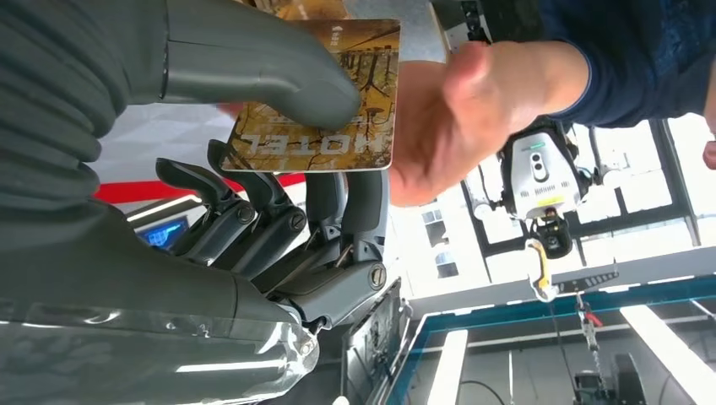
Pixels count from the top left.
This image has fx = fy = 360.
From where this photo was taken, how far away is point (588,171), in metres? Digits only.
1.563
